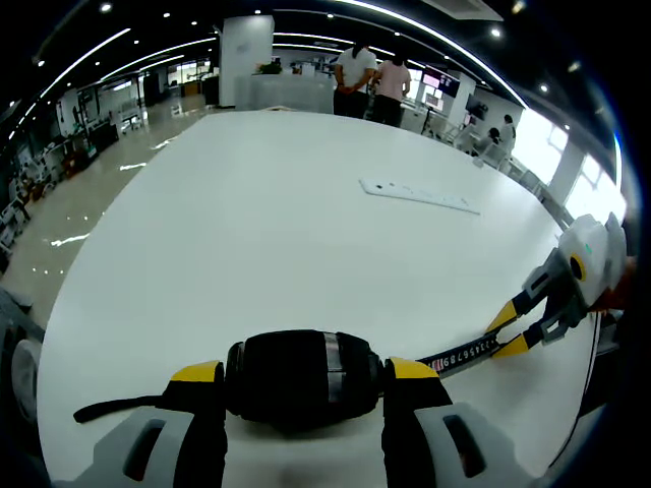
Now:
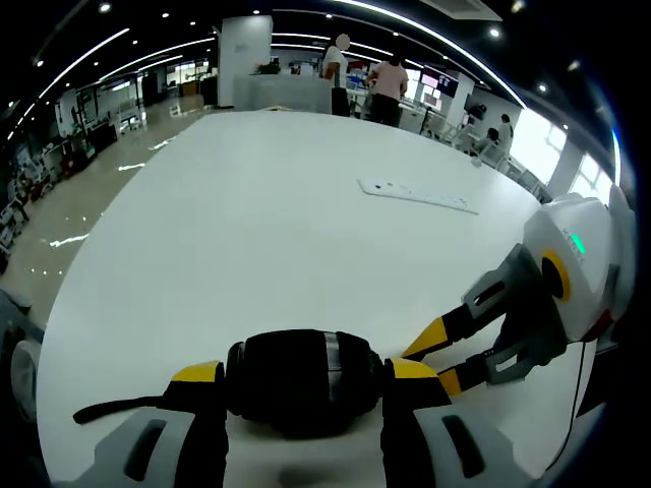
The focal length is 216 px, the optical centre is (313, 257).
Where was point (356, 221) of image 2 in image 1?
[357, 221]
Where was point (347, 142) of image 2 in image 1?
[348, 143]
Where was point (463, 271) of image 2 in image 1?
[464, 272]
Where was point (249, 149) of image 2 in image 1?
[251, 150]
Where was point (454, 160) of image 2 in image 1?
[456, 160]
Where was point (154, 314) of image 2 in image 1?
[154, 314]
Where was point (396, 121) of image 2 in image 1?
[397, 121]
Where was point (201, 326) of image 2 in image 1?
[202, 326]
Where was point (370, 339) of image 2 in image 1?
[370, 339]
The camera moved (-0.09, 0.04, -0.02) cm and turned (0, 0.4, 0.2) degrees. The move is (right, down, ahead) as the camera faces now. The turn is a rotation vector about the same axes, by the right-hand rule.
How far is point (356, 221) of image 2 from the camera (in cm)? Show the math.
Same point in image 1: (357, 221)
Lens distortion: small
Corrected for the turn = (357, 221) rotated by (0, -0.4, -0.2) degrees = (355, 221)
Parallax in x = 355 - 356 = -1 px, too small to triangulate
Estimated depth ≈ 27.9 cm
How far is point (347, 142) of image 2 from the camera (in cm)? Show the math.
Same point in image 1: (348, 143)
Lens distortion: too large to triangulate
Estimated depth ≈ 48.8 cm
